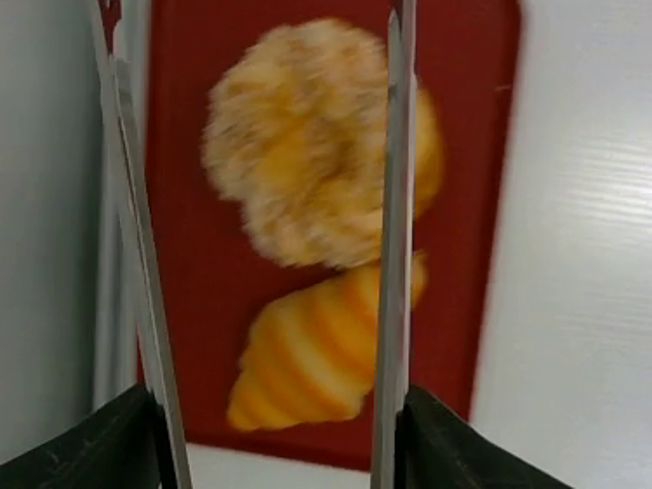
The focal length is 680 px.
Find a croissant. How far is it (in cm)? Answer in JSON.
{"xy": [306, 362], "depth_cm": 39.2}
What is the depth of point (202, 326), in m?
0.45
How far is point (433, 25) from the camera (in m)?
0.38
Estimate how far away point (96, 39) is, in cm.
46.7
